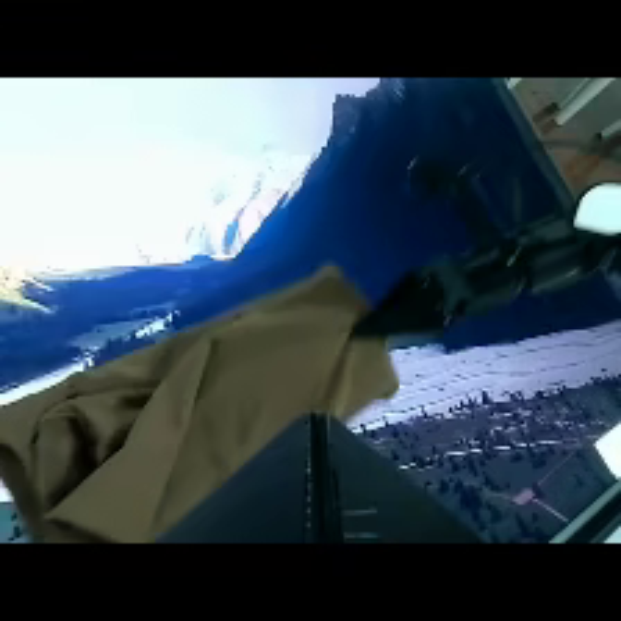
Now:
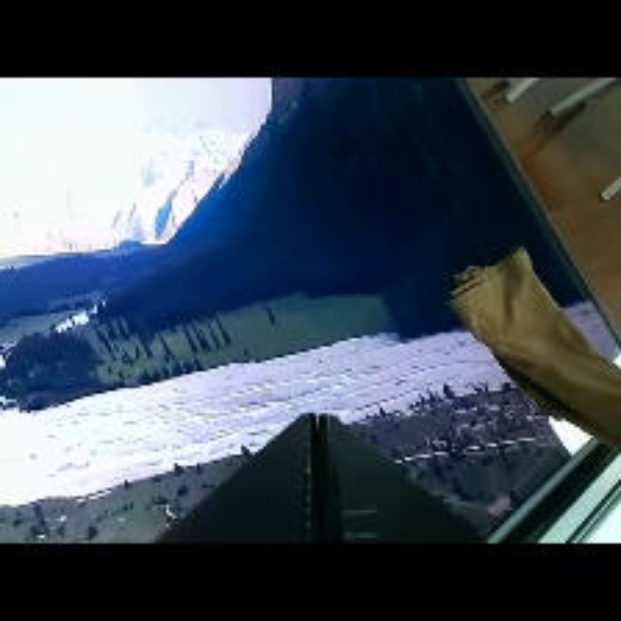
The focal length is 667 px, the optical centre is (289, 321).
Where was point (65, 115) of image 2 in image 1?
[144, 138]
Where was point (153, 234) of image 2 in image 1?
[222, 249]
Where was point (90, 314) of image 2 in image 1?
[165, 322]
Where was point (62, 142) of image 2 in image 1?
[141, 164]
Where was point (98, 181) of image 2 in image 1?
[173, 200]
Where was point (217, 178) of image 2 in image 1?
[281, 198]
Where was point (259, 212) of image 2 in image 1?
[318, 229]
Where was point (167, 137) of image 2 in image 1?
[235, 159]
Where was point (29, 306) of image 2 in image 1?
[111, 313]
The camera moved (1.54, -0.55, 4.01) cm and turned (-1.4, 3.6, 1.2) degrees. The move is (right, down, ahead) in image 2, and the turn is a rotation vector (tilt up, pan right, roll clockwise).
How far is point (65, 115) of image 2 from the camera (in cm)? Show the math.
In image 1: (144, 138)
Lens distortion: small
With the camera's turn undone = (144, 138) rotated by (1.4, -3.6, -1.2) degrees = (94, 121)
Disparity in x = 94 - 65 = 29 px
Pixels from centre = 94 - 289 = -195 px
Depth = (focal length × move right - pixels from centre × move ahead) / disparity = (667 × 1.54 - (-195) × 4.01) / 29 = (1027.18 - (-781.95)) / 29 = 1809.13 / 29 = 62.4 cm
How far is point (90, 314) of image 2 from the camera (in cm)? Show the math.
In image 1: (165, 322)
Lens distortion: small
With the camera's turn undone = (165, 322) rotated by (1.4, -3.6, -1.2) degrees = (121, 309)
Disparity in x = 121 - 90 = 31 px
Pixels from centre = 121 - 289 = -168 px
Depth = (focal length × move right - pixels from centre × move ahead) / disparity = (667 × 1.54 - (-168) × 4.01) / 31 = (1027.18 - (-673.68)) / 31 = 1700.86 / 31 = 54.9 cm
